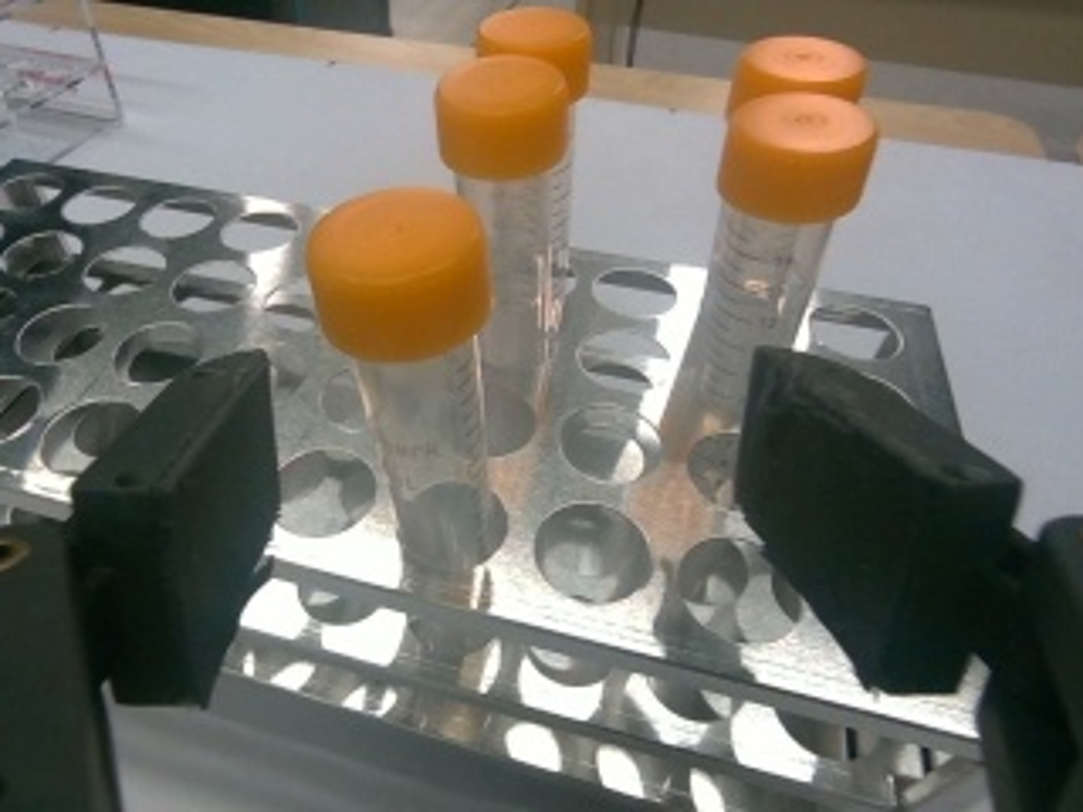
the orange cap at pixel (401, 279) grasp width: 0.02 meters
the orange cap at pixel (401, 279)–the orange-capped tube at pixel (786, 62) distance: 0.09 meters
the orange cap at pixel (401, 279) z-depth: 0.08 meters
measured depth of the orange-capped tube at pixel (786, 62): 0.12 meters
